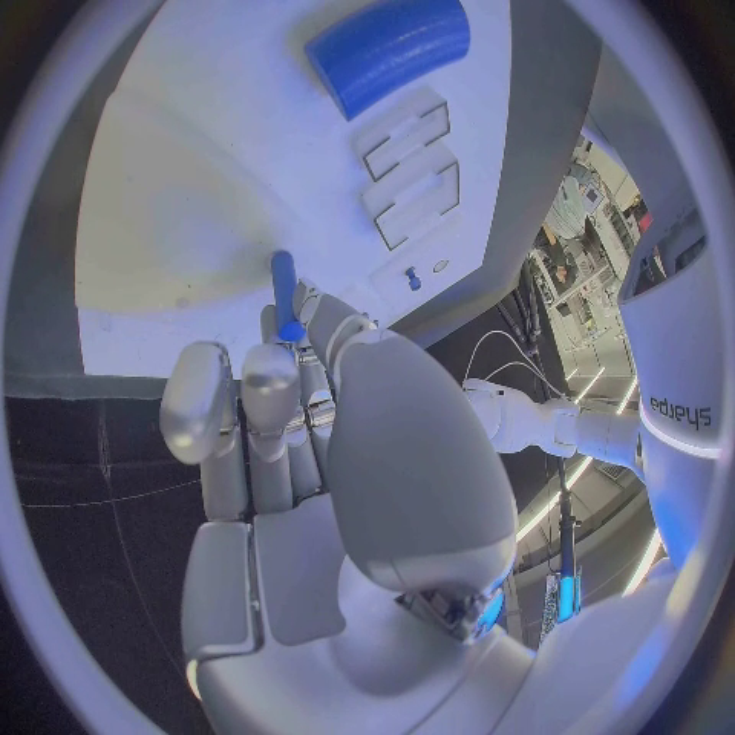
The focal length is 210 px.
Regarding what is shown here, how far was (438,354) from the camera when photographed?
0.721 meters

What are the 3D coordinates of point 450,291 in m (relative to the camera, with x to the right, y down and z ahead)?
(0.167, -0.111, 0.353)

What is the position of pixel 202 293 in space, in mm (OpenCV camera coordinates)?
(-122, -46, 131)

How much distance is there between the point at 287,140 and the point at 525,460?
132.0 centimetres

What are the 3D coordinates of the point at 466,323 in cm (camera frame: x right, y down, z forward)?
(38.0, -12.4, 68.3)

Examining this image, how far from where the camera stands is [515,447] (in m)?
0.340

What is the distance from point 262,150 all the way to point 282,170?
0.051ft

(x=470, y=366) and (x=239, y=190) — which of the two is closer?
(x=239, y=190)

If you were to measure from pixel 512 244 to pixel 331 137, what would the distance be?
349 millimetres

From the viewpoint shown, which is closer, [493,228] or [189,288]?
[189,288]

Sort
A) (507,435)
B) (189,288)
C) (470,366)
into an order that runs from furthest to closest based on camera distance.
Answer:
1. (470,366)
2. (507,435)
3. (189,288)

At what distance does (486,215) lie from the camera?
18.8 centimetres

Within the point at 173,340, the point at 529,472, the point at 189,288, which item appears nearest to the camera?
the point at 189,288

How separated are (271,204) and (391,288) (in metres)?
0.171

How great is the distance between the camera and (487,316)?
2.180 ft

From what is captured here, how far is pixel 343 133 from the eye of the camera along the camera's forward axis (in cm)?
8.6

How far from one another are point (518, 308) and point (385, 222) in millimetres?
792

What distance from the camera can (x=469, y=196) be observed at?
0.514ft

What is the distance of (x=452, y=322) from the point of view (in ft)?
1.829

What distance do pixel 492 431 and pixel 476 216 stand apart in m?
0.283

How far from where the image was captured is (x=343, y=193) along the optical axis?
120mm

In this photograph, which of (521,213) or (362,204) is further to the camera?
(521,213)

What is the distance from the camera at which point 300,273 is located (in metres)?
0.167
